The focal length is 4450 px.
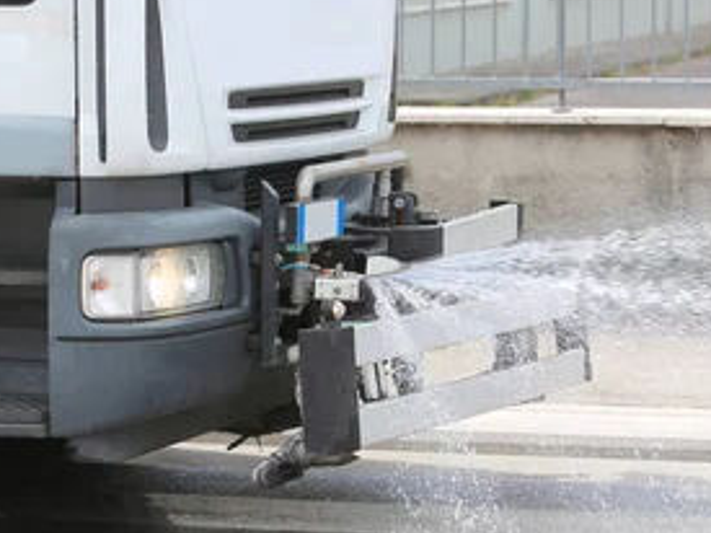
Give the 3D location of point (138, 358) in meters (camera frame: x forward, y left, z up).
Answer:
(11.59, 0.57, -0.24)

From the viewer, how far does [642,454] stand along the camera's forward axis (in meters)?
15.0

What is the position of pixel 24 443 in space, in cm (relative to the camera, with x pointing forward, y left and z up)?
(1482, 110, -59)

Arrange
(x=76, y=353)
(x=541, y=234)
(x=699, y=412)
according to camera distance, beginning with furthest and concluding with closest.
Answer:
(x=541, y=234) > (x=699, y=412) > (x=76, y=353)

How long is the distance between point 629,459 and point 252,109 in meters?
3.12

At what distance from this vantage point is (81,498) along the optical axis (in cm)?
1391

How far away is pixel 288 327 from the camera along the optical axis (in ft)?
40.0

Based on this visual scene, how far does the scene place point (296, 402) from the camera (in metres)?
12.8

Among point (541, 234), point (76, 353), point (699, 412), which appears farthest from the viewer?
point (541, 234)

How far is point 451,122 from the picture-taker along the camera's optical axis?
66.4 feet

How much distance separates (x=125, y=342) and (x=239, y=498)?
95.7 inches

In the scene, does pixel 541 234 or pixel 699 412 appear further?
pixel 541 234

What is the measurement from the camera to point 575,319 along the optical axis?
44.1ft

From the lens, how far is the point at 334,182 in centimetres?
1300

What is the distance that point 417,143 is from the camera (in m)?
20.3

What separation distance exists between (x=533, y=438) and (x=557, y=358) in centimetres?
244

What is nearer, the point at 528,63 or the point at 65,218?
the point at 65,218

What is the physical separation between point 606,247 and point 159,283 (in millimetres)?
8421

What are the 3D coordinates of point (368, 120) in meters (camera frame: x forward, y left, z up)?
(13.31, -0.04, 0.44)

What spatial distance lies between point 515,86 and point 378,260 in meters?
8.46

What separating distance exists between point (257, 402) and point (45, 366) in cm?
80

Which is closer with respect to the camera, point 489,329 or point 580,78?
point 489,329

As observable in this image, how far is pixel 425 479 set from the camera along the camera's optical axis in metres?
14.3
